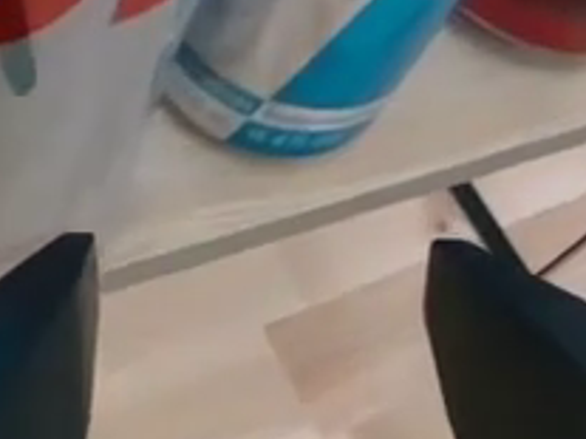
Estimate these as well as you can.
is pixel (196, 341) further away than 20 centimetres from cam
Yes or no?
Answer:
Yes
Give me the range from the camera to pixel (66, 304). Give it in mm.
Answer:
Approximately 85 millimetres
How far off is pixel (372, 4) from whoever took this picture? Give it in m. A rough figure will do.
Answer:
Approximately 0.14 metres
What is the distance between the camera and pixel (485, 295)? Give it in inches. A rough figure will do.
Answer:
Approximately 4 inches
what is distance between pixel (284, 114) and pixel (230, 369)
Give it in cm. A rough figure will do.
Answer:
Approximately 17 centimetres
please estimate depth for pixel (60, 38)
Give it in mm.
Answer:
Approximately 94 millimetres
